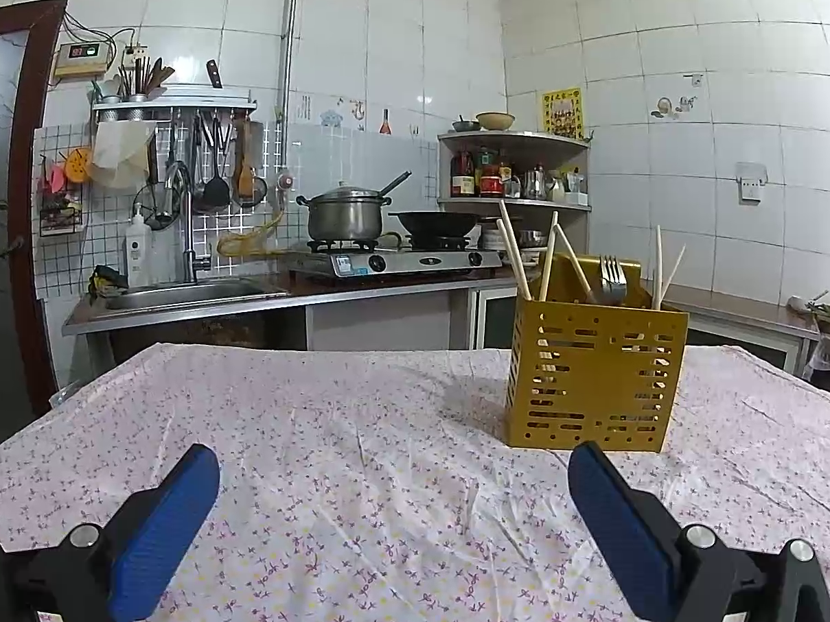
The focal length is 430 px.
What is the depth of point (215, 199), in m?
1.283
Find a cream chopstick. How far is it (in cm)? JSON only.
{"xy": [546, 277], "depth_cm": 37.9}
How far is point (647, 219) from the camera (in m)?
1.657
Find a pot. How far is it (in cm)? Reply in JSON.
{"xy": [347, 212], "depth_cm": 131.0}
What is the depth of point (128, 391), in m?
0.415
